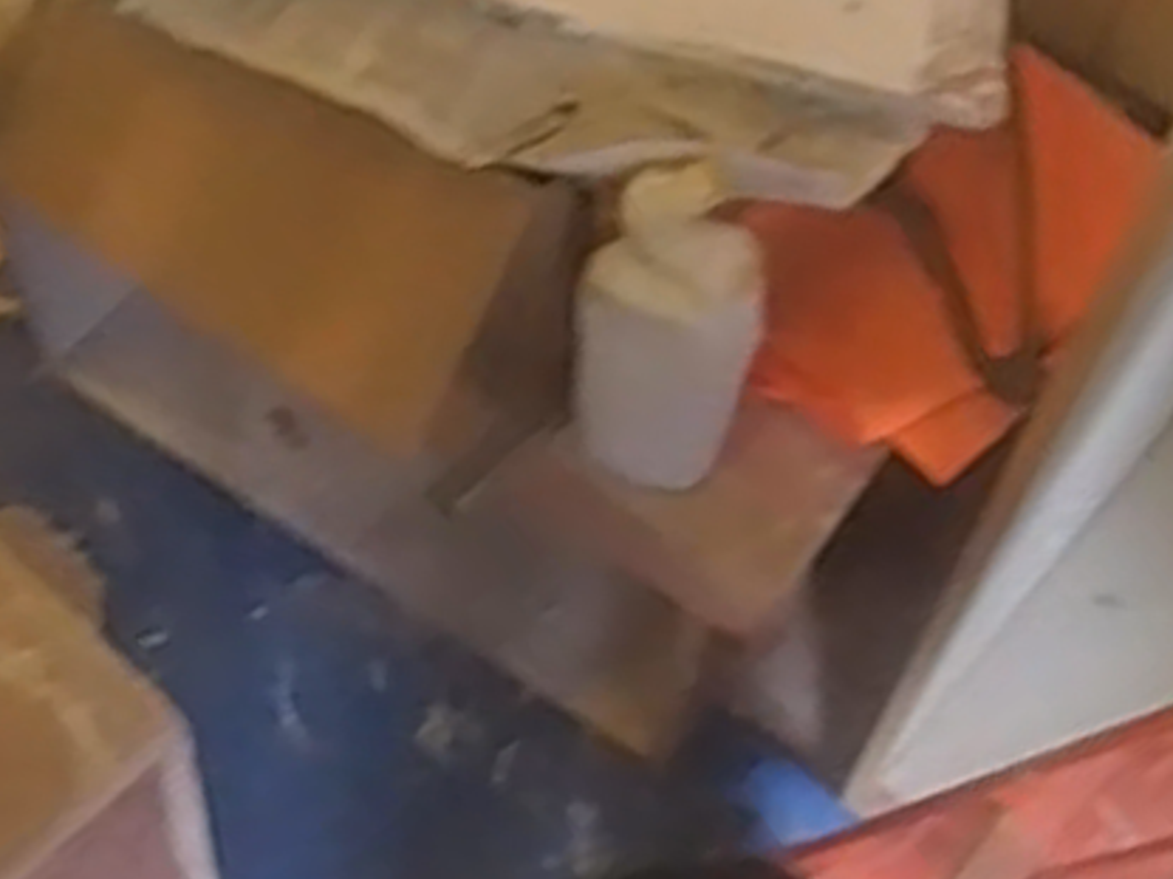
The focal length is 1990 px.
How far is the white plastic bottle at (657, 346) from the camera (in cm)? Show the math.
Edges: (707, 166), (609, 473)
True size ~ 18.2 cm
Size in the image = sqrt((707 - 609)**2 + (473 - 166)**2) = 322 px
Depth = focal length * true size / size in the image = 1990 * 18.2 / 322 = 112.5 cm
